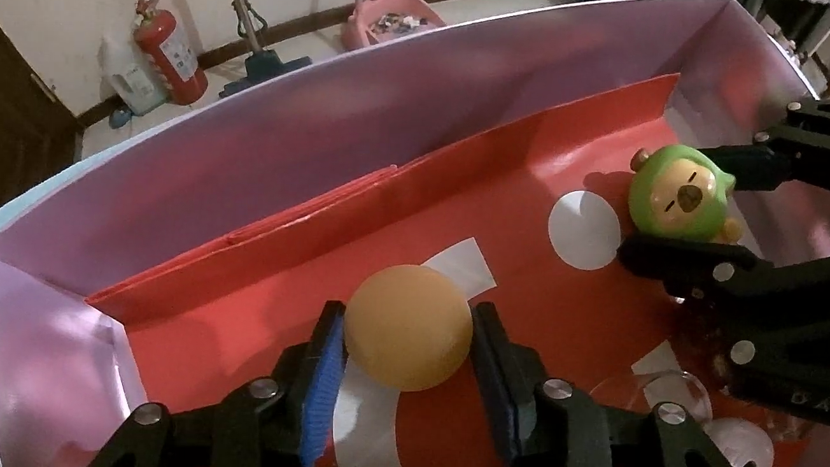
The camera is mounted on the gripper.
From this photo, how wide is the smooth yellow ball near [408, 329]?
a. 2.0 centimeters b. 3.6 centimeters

b

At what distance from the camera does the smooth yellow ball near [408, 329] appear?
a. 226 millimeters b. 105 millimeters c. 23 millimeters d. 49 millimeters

b

